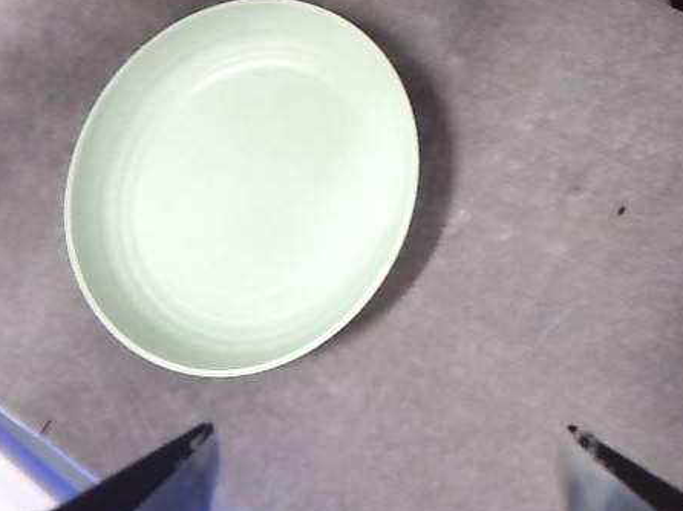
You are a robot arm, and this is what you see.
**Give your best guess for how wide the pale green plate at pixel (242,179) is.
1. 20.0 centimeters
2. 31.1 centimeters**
1

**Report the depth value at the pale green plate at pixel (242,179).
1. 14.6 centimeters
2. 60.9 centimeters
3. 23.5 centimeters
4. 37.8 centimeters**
4

